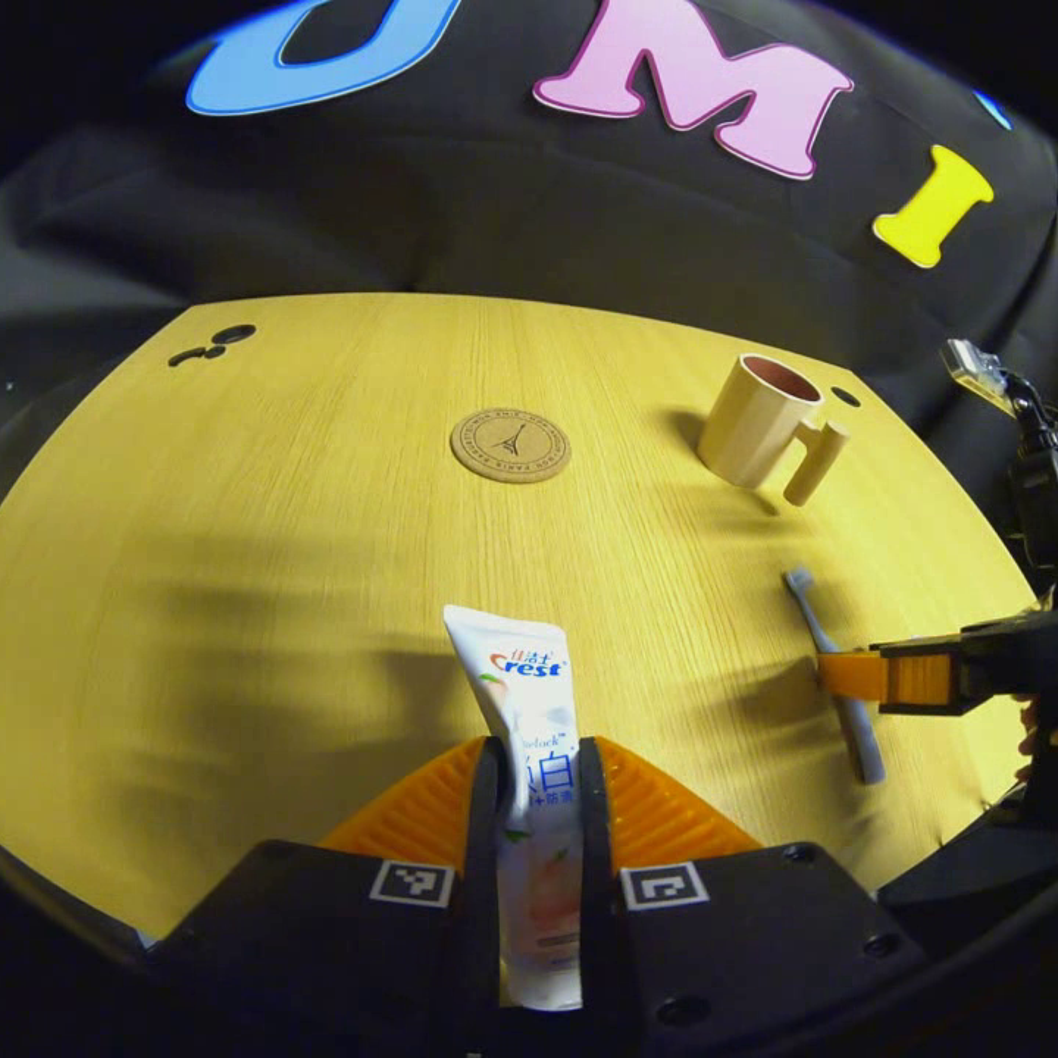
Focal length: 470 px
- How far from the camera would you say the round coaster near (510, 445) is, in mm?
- 362 mm
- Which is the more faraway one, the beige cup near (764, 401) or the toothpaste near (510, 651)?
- the beige cup
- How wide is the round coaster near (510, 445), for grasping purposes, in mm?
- 95 mm
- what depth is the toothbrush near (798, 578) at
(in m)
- 0.321 m
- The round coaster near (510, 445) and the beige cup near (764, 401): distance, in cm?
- 20.1 cm
